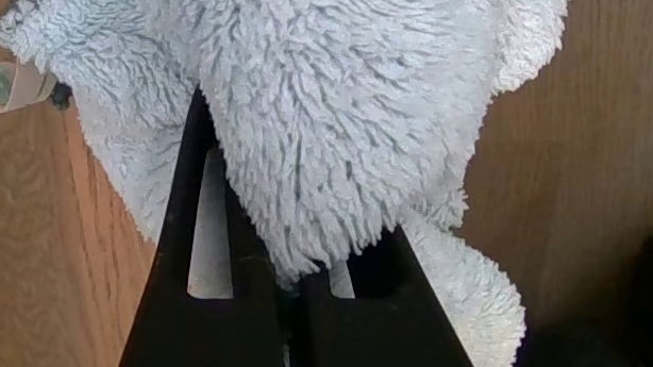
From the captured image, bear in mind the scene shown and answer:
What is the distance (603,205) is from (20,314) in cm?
45.3

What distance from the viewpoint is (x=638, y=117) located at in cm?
51.5

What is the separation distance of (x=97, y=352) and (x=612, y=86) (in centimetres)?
44.0

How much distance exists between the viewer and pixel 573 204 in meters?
0.540

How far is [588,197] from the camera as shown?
0.539 m

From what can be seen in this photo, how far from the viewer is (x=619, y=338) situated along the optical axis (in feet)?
1.904

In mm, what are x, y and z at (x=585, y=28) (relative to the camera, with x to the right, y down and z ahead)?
(167, -103, 480)

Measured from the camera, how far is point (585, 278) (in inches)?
22.42

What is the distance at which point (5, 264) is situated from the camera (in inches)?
20.26

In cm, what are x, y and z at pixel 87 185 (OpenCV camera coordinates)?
(-17.4, 0.2, 48.8)

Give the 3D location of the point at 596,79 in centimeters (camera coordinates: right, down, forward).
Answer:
(17.8, -7.2, 49.8)

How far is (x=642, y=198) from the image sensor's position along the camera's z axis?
21.41 inches

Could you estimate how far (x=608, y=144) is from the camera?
20.53 inches

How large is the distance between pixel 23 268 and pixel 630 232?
45.6cm

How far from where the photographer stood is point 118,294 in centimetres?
54.1
